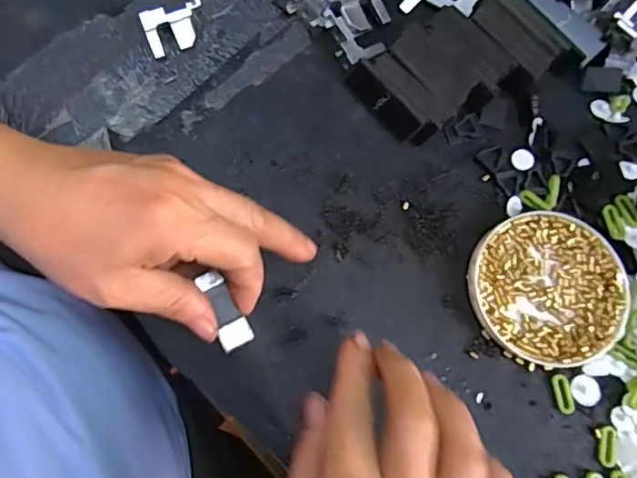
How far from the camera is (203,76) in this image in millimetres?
307

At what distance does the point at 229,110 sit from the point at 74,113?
0.088 metres

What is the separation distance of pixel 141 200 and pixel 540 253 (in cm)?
21.6

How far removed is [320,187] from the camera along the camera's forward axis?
30.9 cm

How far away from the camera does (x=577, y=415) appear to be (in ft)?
1.034

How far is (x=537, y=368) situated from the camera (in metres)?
0.314

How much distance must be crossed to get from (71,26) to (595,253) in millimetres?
317

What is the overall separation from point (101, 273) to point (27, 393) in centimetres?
11.6

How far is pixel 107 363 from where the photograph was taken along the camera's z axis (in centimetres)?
33.0

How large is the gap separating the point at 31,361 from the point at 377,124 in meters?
0.234

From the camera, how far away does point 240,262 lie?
0.743ft

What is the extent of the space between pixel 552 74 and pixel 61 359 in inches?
12.95

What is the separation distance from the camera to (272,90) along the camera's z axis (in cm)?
31.3

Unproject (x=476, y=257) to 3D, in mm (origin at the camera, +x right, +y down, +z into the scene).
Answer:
(81, 8, 310)

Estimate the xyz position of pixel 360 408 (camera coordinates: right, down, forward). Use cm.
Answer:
(1.6, 7.0, 24.8)

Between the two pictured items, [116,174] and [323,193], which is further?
[323,193]

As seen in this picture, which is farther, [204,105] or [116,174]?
[204,105]

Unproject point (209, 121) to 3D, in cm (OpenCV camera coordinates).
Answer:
(-6.3, -6.8, 30.4)

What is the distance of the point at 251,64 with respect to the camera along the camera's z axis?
31.3 cm

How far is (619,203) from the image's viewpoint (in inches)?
12.84

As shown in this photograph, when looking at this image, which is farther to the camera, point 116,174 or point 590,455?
point 590,455
